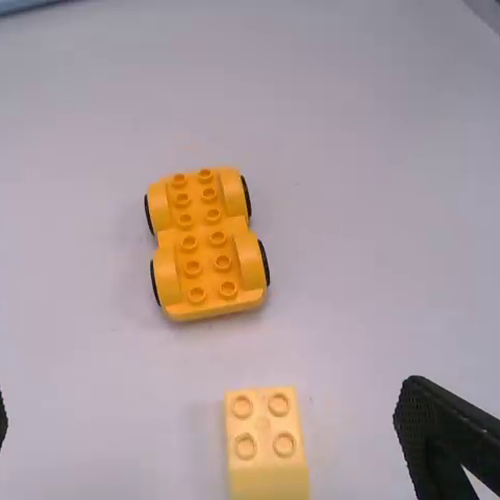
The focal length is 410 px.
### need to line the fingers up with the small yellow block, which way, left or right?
Right.

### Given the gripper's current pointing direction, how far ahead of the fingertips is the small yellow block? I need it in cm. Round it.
5 centimeters.

